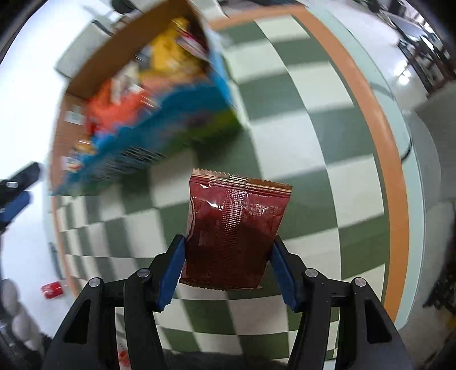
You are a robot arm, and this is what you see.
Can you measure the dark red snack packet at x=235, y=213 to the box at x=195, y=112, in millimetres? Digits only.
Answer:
107
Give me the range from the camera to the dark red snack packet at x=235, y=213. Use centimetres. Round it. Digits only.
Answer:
10
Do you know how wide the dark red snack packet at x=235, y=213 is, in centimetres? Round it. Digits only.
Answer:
5
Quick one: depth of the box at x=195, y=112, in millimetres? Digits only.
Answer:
152
